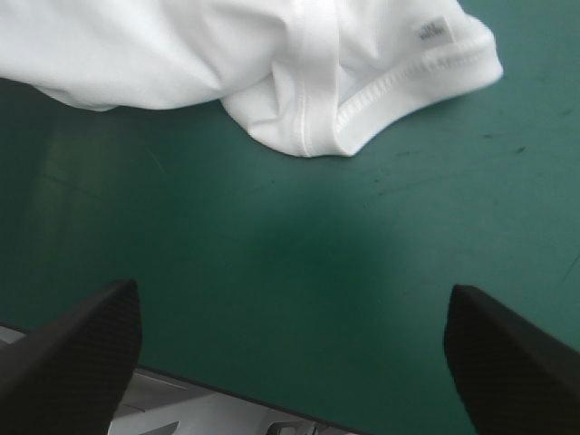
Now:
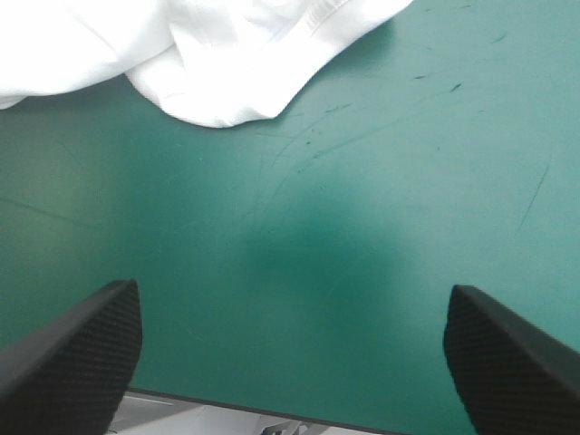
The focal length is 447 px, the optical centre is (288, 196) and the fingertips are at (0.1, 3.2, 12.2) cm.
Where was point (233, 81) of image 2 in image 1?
[320, 118]
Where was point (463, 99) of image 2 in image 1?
[524, 161]
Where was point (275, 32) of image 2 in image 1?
[360, 77]
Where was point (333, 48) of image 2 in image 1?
[417, 102]
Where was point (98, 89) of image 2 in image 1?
[191, 109]
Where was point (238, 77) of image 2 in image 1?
[325, 115]
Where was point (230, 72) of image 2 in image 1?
[318, 110]
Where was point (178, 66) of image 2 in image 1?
[270, 98]
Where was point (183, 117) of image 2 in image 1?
[267, 143]
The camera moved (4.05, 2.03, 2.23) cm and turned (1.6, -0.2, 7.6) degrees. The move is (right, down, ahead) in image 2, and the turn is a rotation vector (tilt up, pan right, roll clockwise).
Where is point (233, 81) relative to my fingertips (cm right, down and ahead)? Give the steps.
In image 1: (320, 118)
Lens distortion: small
Corrected for the turn = (320, 118) rotated by (-1.6, 0.2, -7.6) degrees = (312, 127)
Parallax in x = 312 - 233 = 79 px
Pixels from centre = 312 - 288 = 24 px
Depth = (focal length * move right - pixels from centre * move ahead) / parallax = (447 * 4.05 - 24 * 2.23) / 79 = (1810.35 - 53.52) / 79 = 1756.83 / 79 = 22.2 cm
Right of the camera = (x - centre x) * depth / focal length = (233 - 288) * 22.2 / 447 = -2.7 cm
Down from the camera = (y - centre y) * depth / focal length = (81 - 196) * 22.2 / 447 = -5.7 cm
From the fingertips = (right, down, depth) - fingertips = (-2.7, -5.7, 22.2) - (0.1, 3.2, 12.2) = (-2.8, -8.9, 10.0) cm
Between the fingers? no
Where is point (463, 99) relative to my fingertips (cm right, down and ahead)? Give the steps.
In image 1: (524, 161)
Lens distortion: small
Corrected for the turn = (524, 161) rotated by (-1.6, 0.2, -7.6) degrees = (519, 142)
Parallax in x = 519 - 463 = 56 px
Pixels from centre = 519 - 288 = 231 px
Depth = (focal length * move right - pixels from centre * move ahead) / parallax = (447 * 4.05 - 231 * 2.23) / 56 = (1810.35 - 515.13) / 56 = 1295.22 / 56 = 23.1 cm
Right of the camera = (x - centre x) * depth / focal length = (463 - 288) * 23.1 / 447 = 9.0 cm
Down from the camera = (y - centre y) * depth / focal length = (99 - 196) * 23.1 / 447 = -5.0 cm
From the fingertips = (right, down, depth) - fingertips = (9.0, -5.0, 23.1) - (0.1, 3.2, 12.2) = (8.9, -8.2, 10.9) cm
Between the fingers? no
